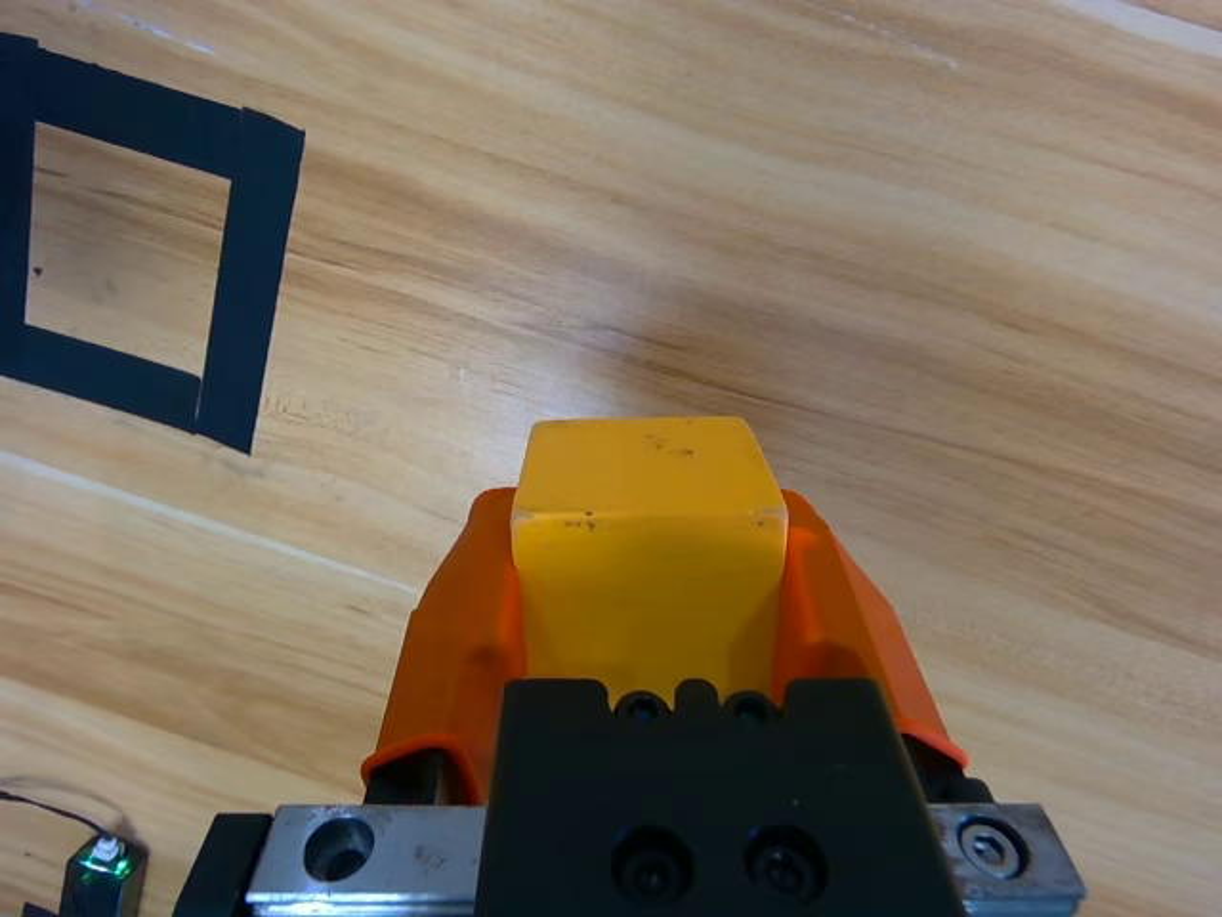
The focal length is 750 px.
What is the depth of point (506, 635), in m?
0.109
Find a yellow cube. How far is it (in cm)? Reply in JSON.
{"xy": [646, 543], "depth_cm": 12.0}
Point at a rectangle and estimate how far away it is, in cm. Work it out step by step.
Location: (237, 289)
Endpoints: (98, 404), (154, 84)
Size in pixels = √((154 - 98)² + (404 - 84)²) = 325 px
Actual size ≈ 10.2 cm
Distance from the camera = focal length × actual size / size in pixels = 750 × 10.2 / 325 = 23.5 cm
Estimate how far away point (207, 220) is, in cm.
22.4
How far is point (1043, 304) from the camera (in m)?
0.207
